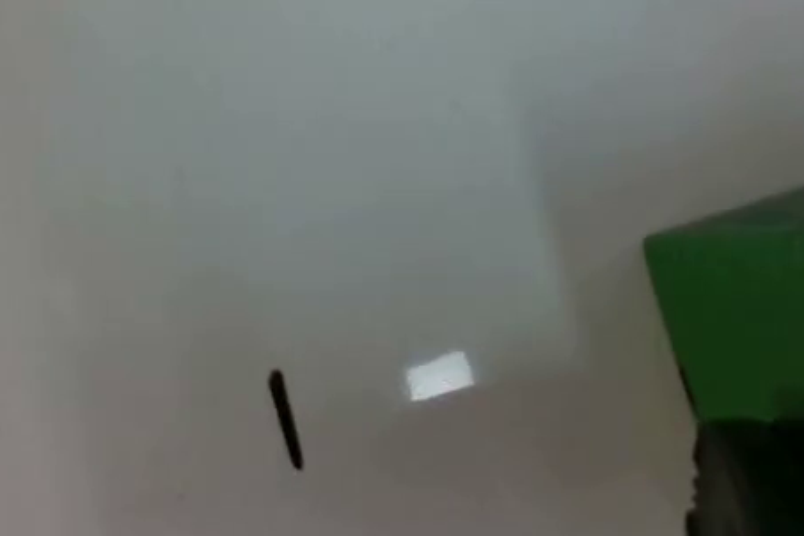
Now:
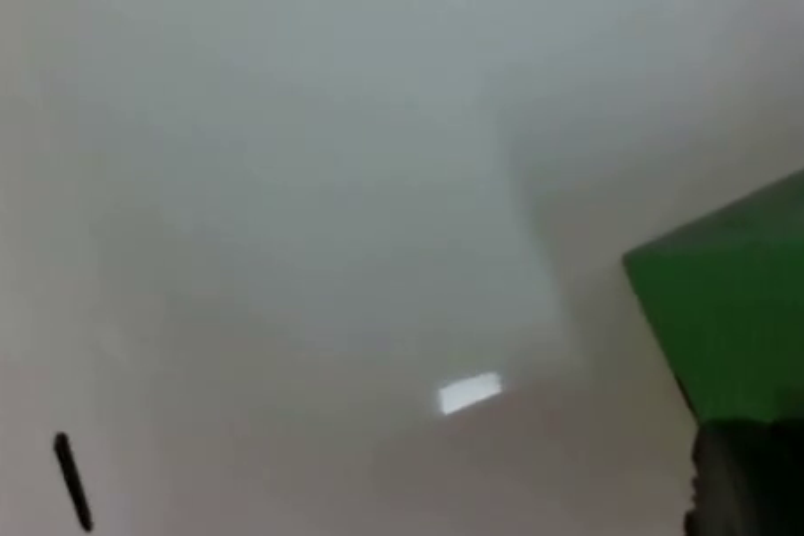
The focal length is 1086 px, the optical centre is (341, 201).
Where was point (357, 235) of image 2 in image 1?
[545, 202]
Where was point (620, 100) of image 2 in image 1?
[801, 88]
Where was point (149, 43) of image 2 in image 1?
out of view
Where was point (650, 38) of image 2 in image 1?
out of view
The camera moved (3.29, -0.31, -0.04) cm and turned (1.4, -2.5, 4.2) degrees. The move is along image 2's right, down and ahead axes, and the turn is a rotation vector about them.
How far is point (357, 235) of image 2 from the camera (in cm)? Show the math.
Same point in image 1: (545, 202)
Lens distortion: small
Without the rotation = (545, 202) rotated by (-1.4, 2.5, -4.2) degrees = (595, 212)
Disparity in x = 595 − 357 = 238 px
Pixels from centre = 595 − 341 = 254 px
Depth = (focal length × move right − pixels from centre × move ahead) ÷ disparity = (1086 × 3.29 − 254 × (-0.04)) ÷ 238 = (3572.94 − (-10.16)) ÷ 238 = 3583.1 ÷ 238 = 15.1 cm
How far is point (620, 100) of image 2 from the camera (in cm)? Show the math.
Same point in image 1: (801, 88)
Lens distortion: small
Without the rotation = (801, 88) rotated by (-1.4, 2.5, -4.2) degrees = (848, 77)
Disparity in x = 848 − 620 = 228 px
Pixels from centre = 848 − 341 = 507 px
Depth = (focal length × move right − pixels from centre × move ahead) ÷ disparity = (1086 × 3.29 − 507 × (-0.04)) ÷ 228 = (3572.94 − (-20.28)) ÷ 228 = 3593.22 ÷ 228 = 15.8 cm
